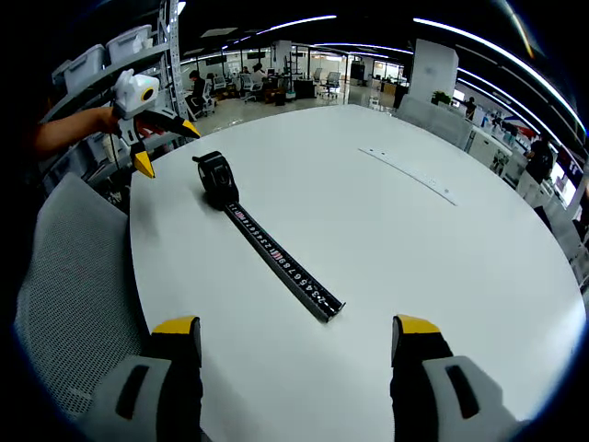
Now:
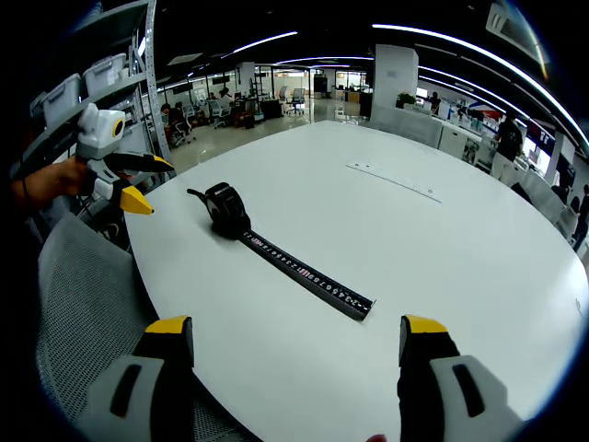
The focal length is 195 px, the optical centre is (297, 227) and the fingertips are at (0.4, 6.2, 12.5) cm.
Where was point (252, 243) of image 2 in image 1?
[234, 216]
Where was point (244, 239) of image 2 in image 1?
[228, 211]
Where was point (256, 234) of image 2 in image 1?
[241, 207]
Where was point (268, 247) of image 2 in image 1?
[248, 222]
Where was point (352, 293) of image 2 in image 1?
[321, 288]
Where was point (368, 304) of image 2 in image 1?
[337, 305]
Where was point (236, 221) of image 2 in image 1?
[223, 191]
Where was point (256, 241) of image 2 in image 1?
[239, 214]
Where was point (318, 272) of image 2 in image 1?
[291, 257]
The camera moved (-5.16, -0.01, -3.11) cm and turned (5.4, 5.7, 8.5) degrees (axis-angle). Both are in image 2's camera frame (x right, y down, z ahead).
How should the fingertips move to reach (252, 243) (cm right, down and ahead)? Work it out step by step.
Match in image 1: (234, 216)
Lens distortion: small
Without the rotation = (234, 216) rotated by (-5.4, -5.7, -8.5) degrees = (212, 246)
Disparity in x = 212 - 252 = -40 px
Pixels from centre = 212 - 297 = -85 px
Depth = (focal length * move right - pixels from centre * move ahead) / disparity = (195 * (-5.16) - (-85) * (-3.11)) / (-40) = (-1006.2 - 264.35) / (-40) = -1270.55 / (-40) = 31.8 cm
Right of the camera ≈ -7.6 cm
Down from the camera ≈ 2.7 cm
From the fingertips = (right, down, depth) - fingertips = (-7.6, 2.7, 31.8) - (0.4, 6.2, 12.5) = (-8.0, -3.5, 19.3) cm
Is that point where the fingertips would close? no
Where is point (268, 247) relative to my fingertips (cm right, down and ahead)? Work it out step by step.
Match in image 1: (248, 222)
Lens distortion: small
Without the rotation = (248, 222) rotated by (-5.4, -5.7, -8.5) degrees = (228, 250)
Disparity in x = 228 - 268 = -40 px
Pixels from centre = 228 - 297 = -69 px
Depth = (focal length * move right - pixels from centre * move ahead) / disparity = (195 * (-5.16) - (-69) * (-3.11)) / (-40) = (-1006.2 - 214.59) / (-40) = -1220.79 / (-40) = 30.5 cm
Right of the camera ≈ -4.7 cm
Down from the camera ≈ 3.1 cm
From the fingertips = (right, down, depth) - fingertips = (-4.7, 3.1, 30.5) - (0.4, 6.2, 12.5) = (-5.1, -3.1, 18.0) cm
Is that point where the fingertips would close? no
